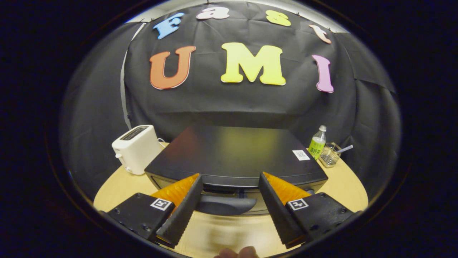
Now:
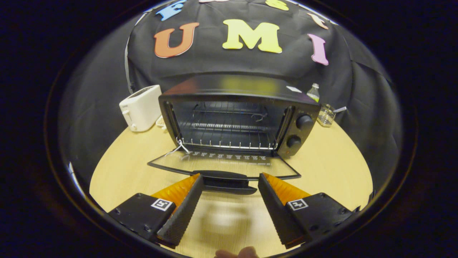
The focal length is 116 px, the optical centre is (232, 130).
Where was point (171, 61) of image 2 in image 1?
[167, 95]
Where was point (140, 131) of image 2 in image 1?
[135, 174]
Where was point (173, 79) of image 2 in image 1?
[170, 116]
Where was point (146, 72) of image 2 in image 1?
[142, 103]
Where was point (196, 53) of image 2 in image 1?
[193, 87]
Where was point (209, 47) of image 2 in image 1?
[207, 79]
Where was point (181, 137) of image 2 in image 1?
hidden
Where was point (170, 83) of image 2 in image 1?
[167, 121]
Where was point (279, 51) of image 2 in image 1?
[283, 82]
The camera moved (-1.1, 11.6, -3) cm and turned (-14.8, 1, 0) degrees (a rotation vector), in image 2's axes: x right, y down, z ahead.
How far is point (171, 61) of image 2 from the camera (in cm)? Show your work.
Match in image 1: (167, 95)
Lens distortion: too large to triangulate
Estimated depth ≈ 49.1 cm
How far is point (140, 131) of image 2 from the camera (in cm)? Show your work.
Match in image 1: (135, 174)
Lens distortion: too large to triangulate
Estimated depth ≈ 37.0 cm
